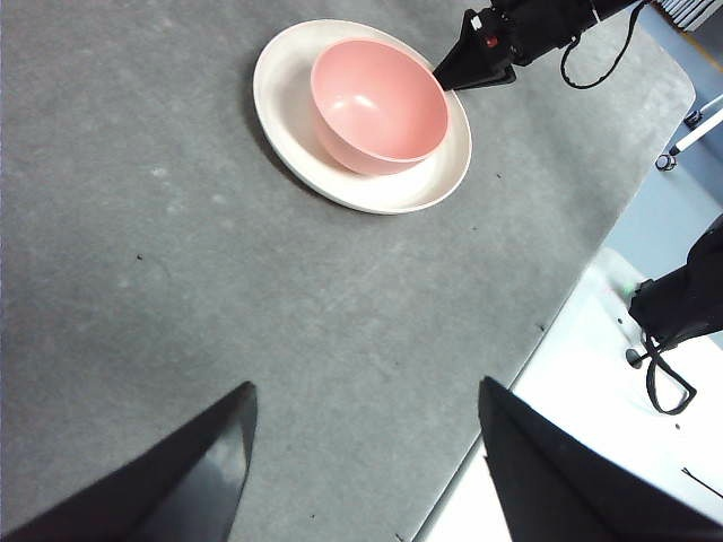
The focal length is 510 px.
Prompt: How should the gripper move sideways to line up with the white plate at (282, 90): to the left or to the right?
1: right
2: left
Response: 2

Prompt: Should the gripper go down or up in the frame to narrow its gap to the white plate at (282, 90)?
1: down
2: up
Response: 2

